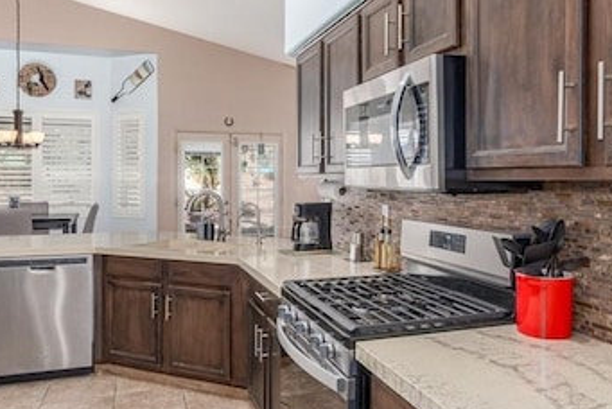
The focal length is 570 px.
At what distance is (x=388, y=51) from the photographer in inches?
86.9

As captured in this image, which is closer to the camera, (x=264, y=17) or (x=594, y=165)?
(x=594, y=165)

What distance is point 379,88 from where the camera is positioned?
2128mm

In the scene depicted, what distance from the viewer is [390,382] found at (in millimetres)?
1369

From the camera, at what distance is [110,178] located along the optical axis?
7595 millimetres

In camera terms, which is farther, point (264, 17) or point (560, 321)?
point (264, 17)

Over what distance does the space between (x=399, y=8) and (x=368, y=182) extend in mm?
688

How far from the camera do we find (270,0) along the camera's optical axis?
5.43 metres

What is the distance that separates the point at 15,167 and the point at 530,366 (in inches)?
287

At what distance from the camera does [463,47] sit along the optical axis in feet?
5.68

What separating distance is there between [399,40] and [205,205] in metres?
2.88

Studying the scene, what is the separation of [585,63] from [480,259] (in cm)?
90

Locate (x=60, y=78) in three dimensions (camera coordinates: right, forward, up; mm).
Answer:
(-3151, 7406, 1643)

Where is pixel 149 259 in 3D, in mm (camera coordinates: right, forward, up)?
(-985, 3674, -342)

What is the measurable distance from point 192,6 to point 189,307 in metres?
3.86

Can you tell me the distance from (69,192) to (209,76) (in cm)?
236

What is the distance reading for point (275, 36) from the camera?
652 centimetres

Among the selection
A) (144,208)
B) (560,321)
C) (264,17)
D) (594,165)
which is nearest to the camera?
(594,165)

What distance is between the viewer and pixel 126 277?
377 centimetres

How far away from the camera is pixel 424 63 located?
1.80m

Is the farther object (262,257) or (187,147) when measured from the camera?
(187,147)

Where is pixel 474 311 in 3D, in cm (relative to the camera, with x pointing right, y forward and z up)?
(53, 177, -33)

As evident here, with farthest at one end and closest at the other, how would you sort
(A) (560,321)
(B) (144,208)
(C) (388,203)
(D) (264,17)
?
1. (B) (144,208)
2. (D) (264,17)
3. (C) (388,203)
4. (A) (560,321)
